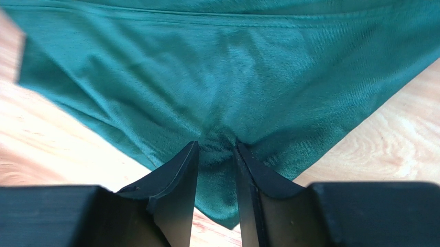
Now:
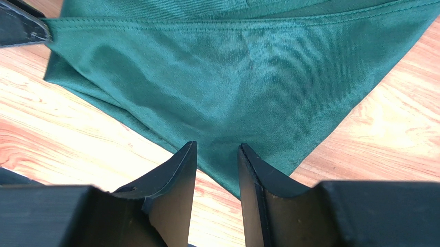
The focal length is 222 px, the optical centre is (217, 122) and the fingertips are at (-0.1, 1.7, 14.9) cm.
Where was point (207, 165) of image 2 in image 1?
[201, 198]
